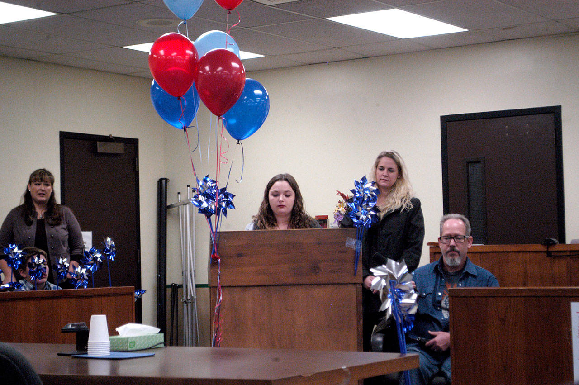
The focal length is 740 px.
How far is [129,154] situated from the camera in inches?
305

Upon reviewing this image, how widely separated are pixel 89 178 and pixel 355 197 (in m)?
4.61

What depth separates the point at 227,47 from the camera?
4.09 meters

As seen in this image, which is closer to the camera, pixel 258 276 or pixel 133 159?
pixel 258 276

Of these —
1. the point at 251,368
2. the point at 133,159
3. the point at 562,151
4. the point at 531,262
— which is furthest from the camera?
the point at 133,159

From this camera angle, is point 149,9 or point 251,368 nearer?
point 251,368

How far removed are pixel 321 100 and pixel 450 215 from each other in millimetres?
3479

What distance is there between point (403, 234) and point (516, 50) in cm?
309

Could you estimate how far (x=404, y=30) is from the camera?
20.1 ft

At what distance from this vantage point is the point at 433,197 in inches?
265

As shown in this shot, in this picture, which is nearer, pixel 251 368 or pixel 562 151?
pixel 251 368

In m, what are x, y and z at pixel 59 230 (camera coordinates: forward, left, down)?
(5.76, 1.79, 0.30)

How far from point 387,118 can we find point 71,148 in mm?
3053

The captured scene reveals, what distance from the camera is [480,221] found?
21.4ft

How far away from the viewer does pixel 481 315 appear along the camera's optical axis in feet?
9.37

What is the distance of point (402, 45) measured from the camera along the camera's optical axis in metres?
6.59

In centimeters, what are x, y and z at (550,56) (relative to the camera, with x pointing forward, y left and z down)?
(623, -219, -114)

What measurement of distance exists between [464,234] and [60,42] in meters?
3.96

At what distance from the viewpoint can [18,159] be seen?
670 centimetres

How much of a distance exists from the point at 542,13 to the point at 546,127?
1.06 metres

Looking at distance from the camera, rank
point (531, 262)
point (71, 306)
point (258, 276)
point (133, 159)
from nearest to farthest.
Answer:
point (258, 276) < point (71, 306) < point (531, 262) < point (133, 159)

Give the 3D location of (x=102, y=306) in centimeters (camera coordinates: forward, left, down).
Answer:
(420, 106, 65)

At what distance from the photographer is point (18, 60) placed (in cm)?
674
